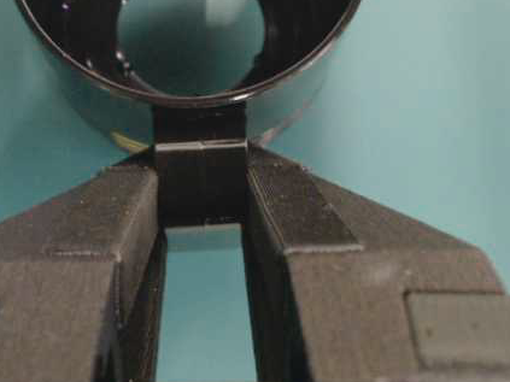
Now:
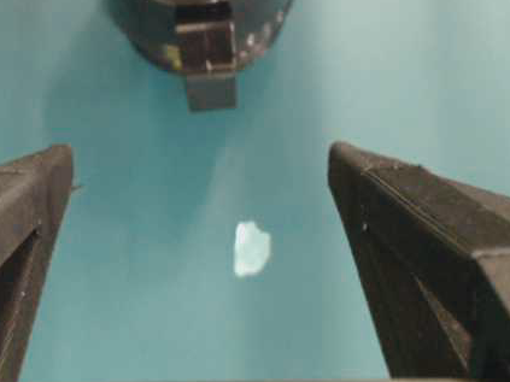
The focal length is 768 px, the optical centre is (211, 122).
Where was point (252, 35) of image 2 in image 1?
moved
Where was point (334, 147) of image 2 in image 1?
moved
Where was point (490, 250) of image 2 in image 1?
on the gripper
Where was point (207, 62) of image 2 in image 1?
moved
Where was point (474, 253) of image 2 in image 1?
on the gripper
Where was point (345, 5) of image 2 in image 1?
out of view
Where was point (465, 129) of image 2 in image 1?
out of view
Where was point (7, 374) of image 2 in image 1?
on the gripper
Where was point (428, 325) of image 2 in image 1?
on the gripper
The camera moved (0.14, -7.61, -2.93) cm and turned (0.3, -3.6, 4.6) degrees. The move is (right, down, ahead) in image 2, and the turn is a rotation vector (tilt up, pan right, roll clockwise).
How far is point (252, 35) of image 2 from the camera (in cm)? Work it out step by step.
In image 1: it moved, so can't triangulate
Estimated depth ≈ 26.2 cm
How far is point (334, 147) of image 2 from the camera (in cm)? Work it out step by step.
In image 1: it moved, so can't triangulate
Estimated depth ≈ 16.0 cm
